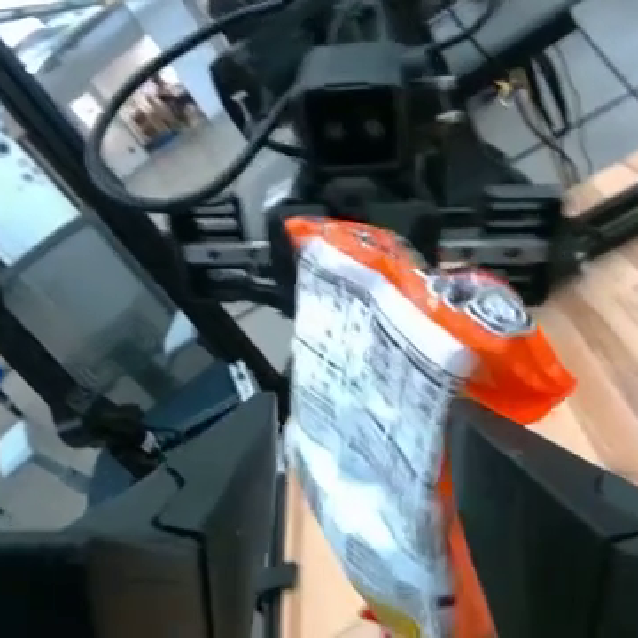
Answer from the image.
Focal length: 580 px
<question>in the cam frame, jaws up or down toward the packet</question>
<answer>up</answer>
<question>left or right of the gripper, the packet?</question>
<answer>right</answer>
